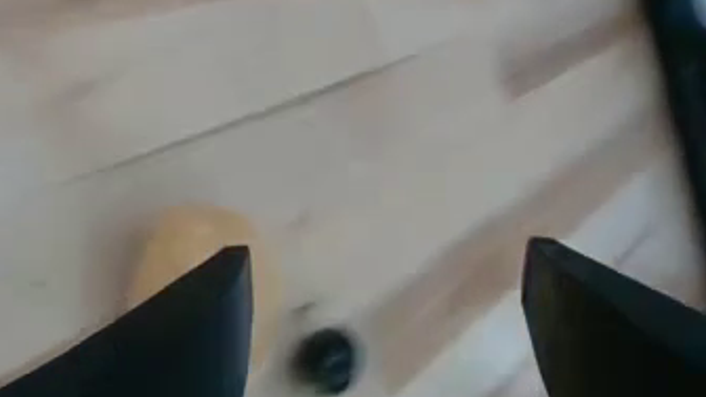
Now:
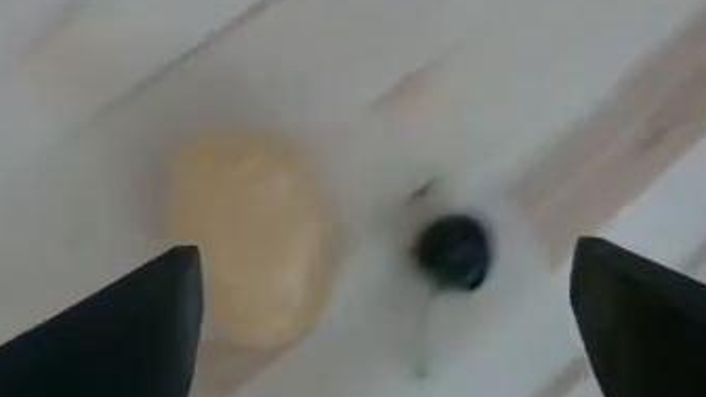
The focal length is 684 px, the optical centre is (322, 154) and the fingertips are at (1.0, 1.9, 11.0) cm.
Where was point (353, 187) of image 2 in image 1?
[260, 291]
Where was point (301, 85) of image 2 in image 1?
[235, 198]
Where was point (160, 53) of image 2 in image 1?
[139, 144]
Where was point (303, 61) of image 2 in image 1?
[239, 181]
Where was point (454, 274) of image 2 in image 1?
[328, 377]
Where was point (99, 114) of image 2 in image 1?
[81, 178]
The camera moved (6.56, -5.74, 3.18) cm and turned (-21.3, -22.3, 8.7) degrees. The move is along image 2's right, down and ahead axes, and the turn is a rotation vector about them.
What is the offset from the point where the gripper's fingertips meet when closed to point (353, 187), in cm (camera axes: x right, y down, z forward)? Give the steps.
In image 1: (260, 291)
Lens distortion: small
Without the rotation = (260, 291) rotated by (21.3, 22.3, -8.7) degrees = (537, 18)
Parallax in x = 537 - 353 = 184 px
Pixels from centre = 537 - 322 = 215 px
Depth = (focal length * move right - pixels from centre * move ahead) / parallax = (684 * 6.56 - 215 * 3.18) / 184 = (4487.04 - 683.7) / 184 = 3803.34 / 184 = 20.7 cm
Right of the camera = (x - centre x) * depth / focal length = (353 - 322) * 20.7 / 684 = 0.9 cm
Down from the camera = (y - centre y) * depth / focal length = (187 - 154) * 20.7 / 684 = 1.0 cm
From the fingertips = (right, down, depth) - fingertips = (0.9, 1.0, 20.7) - (1.0, 1.9, 11.0) = (-0.1, -0.9, 9.7) cm
If I closed now, would that point be between the fingertips? no
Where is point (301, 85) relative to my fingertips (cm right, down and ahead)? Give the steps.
In image 1: (235, 198)
Lens distortion: small
Without the rotation = (235, 198) rotated by (21.3, 22.3, -8.7) degrees = (498, -76)
Parallax in x = 498 - 301 = 197 px
Pixels from centre = 498 - 322 = 176 px
Depth = (focal length * move right - pixels from centre * move ahead) / parallax = (684 * 6.56 - 176 * 3.18) / 197 = (4487.04 - 559.68) / 197 = 3927.36 / 197 = 19.9 cm
Right of the camera = (x - centre x) * depth / focal length = (301 - 322) * 19.9 / 684 = -0.6 cm
Down from the camera = (y - centre y) * depth / focal length = (85 - 154) * 19.9 / 684 = -2.0 cm
From the fingertips = (right, down, depth) - fingertips = (-0.6, -2.0, 19.9) - (1.0, 1.9, 11.0) = (-1.6, -3.9, 8.9) cm
If I closed now, would that point be between the fingertips? no
